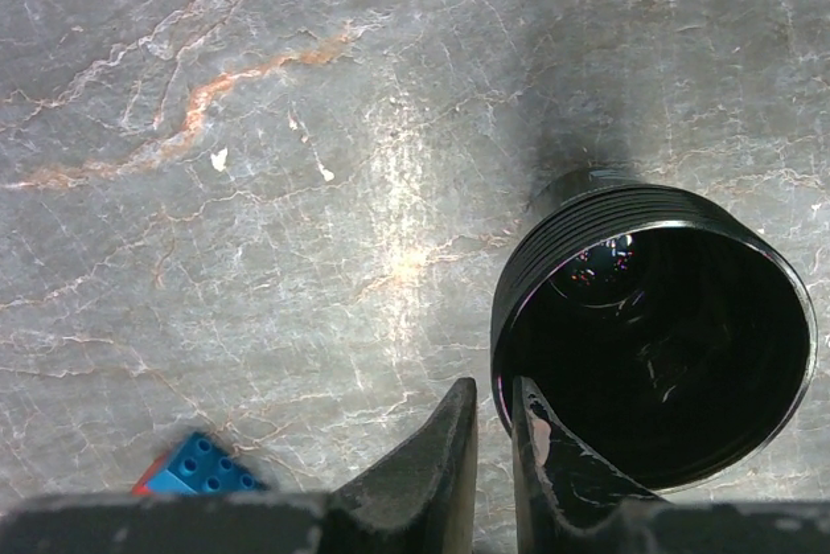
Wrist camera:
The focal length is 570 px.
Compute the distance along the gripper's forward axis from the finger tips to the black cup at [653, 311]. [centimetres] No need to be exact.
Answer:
6 centimetres
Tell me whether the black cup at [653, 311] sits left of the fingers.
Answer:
nope
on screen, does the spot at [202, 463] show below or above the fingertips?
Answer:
below
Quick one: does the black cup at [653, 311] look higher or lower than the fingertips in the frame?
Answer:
higher
